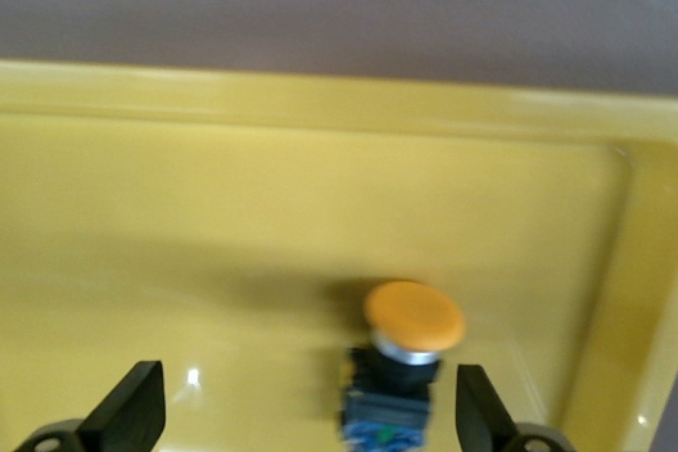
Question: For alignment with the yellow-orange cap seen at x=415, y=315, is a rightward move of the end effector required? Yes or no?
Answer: yes

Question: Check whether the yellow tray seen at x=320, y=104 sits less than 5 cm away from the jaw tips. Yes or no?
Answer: no

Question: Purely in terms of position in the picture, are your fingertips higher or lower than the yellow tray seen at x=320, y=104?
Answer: In the picture, the fingertips appear lower than the yellow tray seen at x=320, y=104.

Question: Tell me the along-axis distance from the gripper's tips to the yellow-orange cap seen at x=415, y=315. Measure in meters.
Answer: Still 0.036 m.

